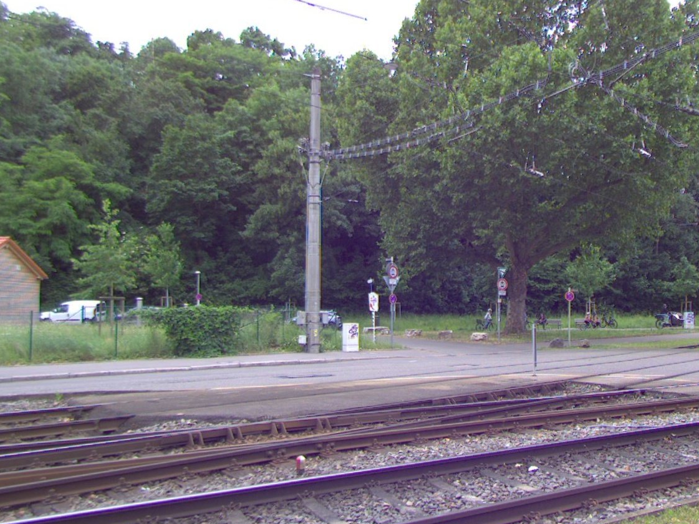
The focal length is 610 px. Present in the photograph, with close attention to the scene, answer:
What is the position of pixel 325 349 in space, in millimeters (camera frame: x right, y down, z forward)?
(-865, 3222, 23531)

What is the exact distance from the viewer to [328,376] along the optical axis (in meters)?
14.1

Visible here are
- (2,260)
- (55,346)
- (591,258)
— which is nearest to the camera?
(55,346)

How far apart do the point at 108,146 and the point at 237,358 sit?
40.7 meters

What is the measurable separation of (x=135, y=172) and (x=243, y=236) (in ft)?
44.7

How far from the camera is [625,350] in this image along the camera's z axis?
71.0 feet

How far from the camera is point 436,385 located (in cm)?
1185

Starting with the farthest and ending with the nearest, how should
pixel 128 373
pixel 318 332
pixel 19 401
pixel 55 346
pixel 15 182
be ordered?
pixel 15 182
pixel 318 332
pixel 55 346
pixel 128 373
pixel 19 401

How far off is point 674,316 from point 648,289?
1364 cm

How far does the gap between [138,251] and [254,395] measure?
4330cm

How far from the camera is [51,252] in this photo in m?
53.8

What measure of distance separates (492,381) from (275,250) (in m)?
39.3

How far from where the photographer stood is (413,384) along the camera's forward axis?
39.6 feet

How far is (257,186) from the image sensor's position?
53.9 m

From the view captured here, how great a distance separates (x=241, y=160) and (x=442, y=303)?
21799mm

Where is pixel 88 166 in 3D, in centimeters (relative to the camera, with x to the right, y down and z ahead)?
(-2113, -741, 5353)

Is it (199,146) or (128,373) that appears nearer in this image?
(128,373)

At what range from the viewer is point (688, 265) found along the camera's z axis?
48.5 meters

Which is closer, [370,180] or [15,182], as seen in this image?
[370,180]

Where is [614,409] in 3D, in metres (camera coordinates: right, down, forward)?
(4.38, 2.34, 9.63)

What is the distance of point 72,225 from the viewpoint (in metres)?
52.9

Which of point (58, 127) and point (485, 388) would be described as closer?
point (485, 388)

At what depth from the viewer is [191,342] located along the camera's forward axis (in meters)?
22.4
